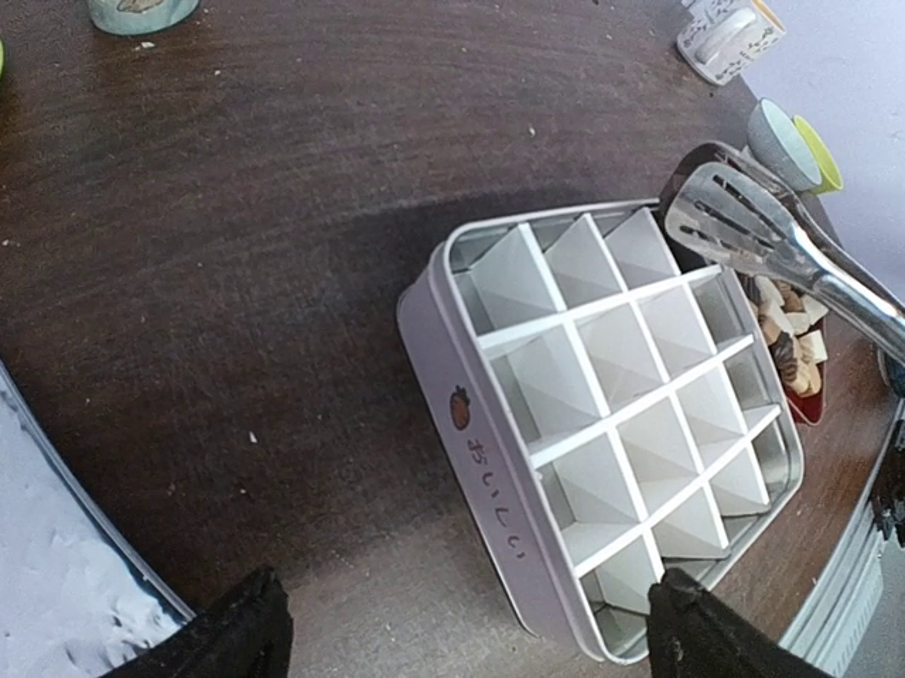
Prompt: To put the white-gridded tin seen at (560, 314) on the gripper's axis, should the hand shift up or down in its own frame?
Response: up

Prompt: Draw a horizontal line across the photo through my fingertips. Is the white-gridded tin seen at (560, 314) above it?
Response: yes

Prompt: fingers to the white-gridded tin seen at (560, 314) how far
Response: approximately 12.2 cm

